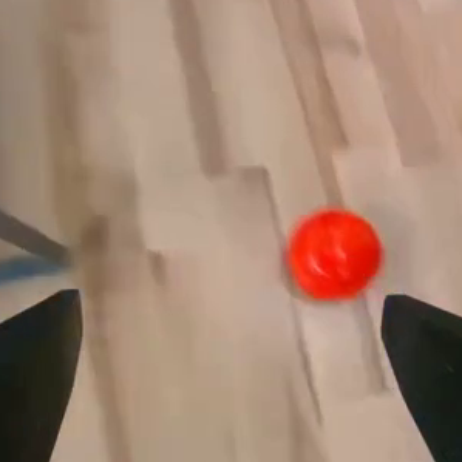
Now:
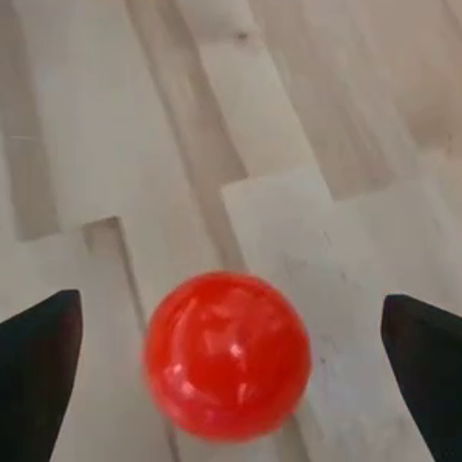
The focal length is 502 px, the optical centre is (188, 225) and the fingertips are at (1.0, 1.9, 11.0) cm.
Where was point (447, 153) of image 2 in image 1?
out of view
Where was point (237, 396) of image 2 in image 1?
[339, 276]
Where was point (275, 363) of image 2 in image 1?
[363, 261]
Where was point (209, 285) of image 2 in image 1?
[330, 217]
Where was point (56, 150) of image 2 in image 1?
[225, 117]
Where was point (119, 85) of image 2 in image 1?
[267, 74]
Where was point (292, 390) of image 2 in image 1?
[369, 275]
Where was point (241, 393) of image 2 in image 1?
[342, 275]
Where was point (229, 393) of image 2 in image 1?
[335, 274]
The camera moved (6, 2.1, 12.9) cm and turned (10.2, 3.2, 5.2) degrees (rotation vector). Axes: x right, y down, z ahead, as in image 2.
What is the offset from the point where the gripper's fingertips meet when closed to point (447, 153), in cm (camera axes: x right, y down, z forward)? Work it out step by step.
In image 1: out of view, so can't triangulate
Depth by eye ≈ 21.2 cm
Right of the camera = (x - centre x) × depth / focal length = (447 - 188) × 21.2 / 502 = 10.9 cm
Down from the camera = (y - centre y) × depth / focal length = (153 - 225) × 21.2 / 502 = -3.0 cm
From the fingertips = (right, down, depth) - fingertips = (10.9, -3.0, 21.2) - (1.0, 1.9, 11.0) = (9.9, -4.9, 10.2) cm
Would the fingertips close on that exact spot? no
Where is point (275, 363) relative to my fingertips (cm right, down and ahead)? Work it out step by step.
In image 1: (363, 261)
Lens distortion: small
Corrected for the turn = (363, 261) rotated by (-10.2, -3.2, -5.2) degrees = (343, 336)
Disparity in x = 343 - 275 = 68 px
Pixels from centre = 343 - 188 = 155 px
Depth = (focal length × move right - pixels from centre × move ahead) / disparity = (502 × 6 - 155 × 12.9) / 68 = (3012 - 1999.5) / 68 = 1012.5 / 68 = 14.9 cm
Right of the camera = (x - centre x) × depth / focal length = (275 - 188) × 14.9 / 502 = 2.6 cm
Down from the camera = (y - centre y) × depth / focal length = (363 - 225) × 14.9 / 502 = 4.1 cm
From the fingertips = (right, down, depth) - fingertips = (2.6, 4.1, 14.9) - (1.0, 1.9, 11.0) = (1.6, 2.2, 3.9) cm
Would the fingertips close on that exact spot? no
